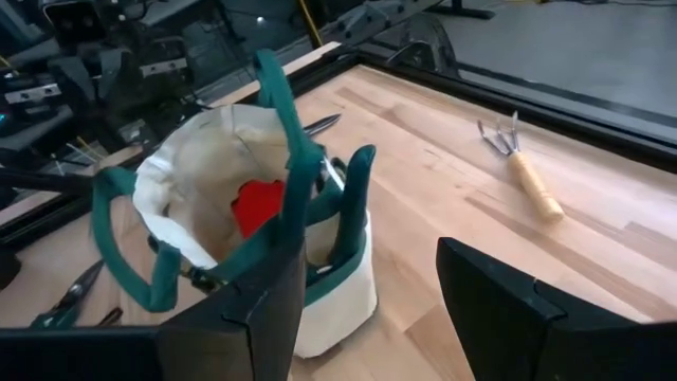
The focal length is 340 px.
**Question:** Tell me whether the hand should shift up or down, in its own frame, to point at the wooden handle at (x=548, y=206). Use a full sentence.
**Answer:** To aim directly at the wooden handle at (x=548, y=206), the end effector must shift, in its own frame, down.

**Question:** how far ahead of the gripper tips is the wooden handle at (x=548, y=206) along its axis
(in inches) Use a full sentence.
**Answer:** Measured along the approach axis, the fingertips are short of the wooden handle at (x=548, y=206) by 6.7 in.

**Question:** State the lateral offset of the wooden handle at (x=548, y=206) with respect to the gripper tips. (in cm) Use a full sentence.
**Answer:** Relative to the jaws, the side-to-side position of the wooden handle at (x=548, y=206) is 16.2 cm right.

